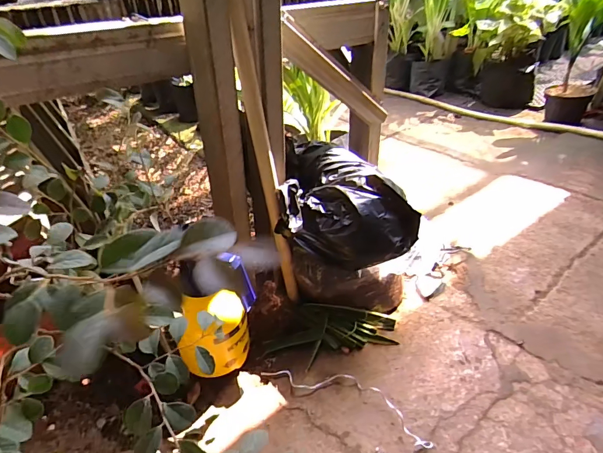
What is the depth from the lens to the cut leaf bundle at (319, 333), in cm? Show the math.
Edges: (262, 357), (393, 319)
Real size across the view ≈ 27.9 cm
Size in the image = √((393 − 262)² + (357 − 319)²) = 136 px
Focal length ≈ 390 px
Depth = focal length × real size ÷ size in the image = 390 × 27.9 ÷ 136 = 80.0 cm
